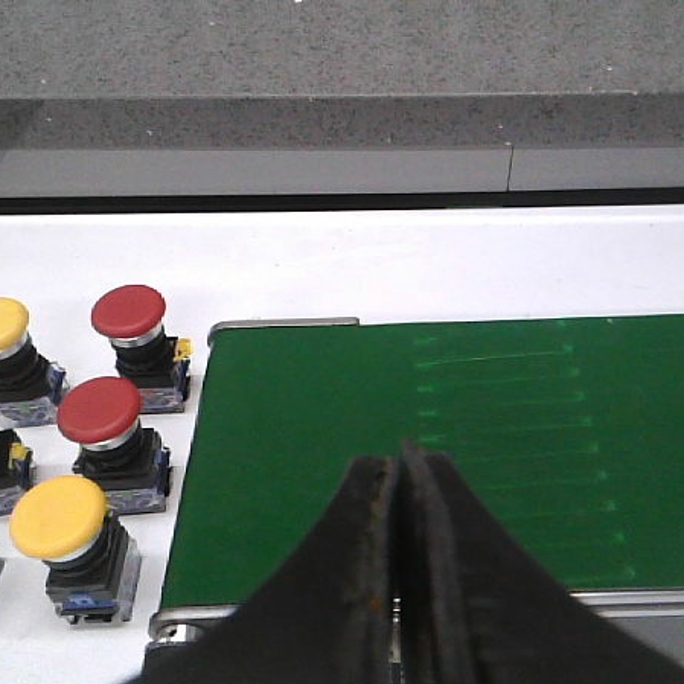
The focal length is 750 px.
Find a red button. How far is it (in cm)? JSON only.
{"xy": [127, 311], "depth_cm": 39.3}
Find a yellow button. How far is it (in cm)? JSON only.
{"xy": [55, 518], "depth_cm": 31.1}
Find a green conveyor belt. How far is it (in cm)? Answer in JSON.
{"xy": [664, 450], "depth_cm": 33.5}
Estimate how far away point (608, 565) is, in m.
0.298
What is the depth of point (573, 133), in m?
0.523
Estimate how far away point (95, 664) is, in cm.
34.4
